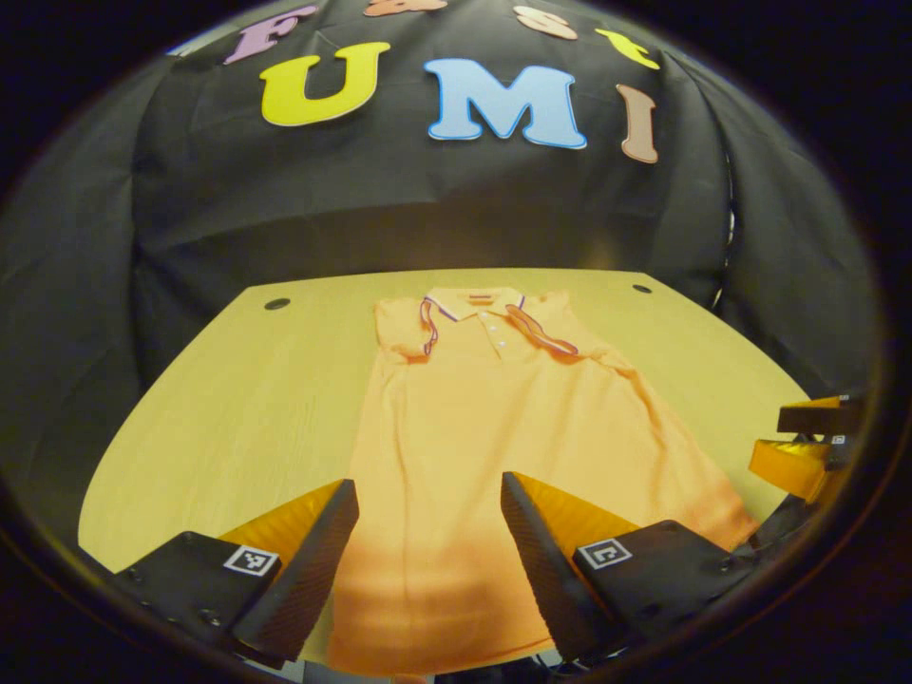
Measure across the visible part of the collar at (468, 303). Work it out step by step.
Physical span ~ 15.8 cm
Opposite edges: (435, 304), (523, 303)
Span in pixels = sqrt((523 - 435)**2 + (304 - 303)**2) = 88 px
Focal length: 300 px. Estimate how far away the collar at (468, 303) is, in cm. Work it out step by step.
Distance = focal length * physical span / span in pixels = 300 * 15.8 / 88 = 53.9 cm
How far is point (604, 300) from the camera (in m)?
0.539
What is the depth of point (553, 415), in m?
0.288
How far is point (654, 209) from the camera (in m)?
0.532
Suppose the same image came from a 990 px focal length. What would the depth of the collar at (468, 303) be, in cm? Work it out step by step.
Distance = focal length * physical span / span in pixels = 990 * 15.8 / 88 = 177.8 cm
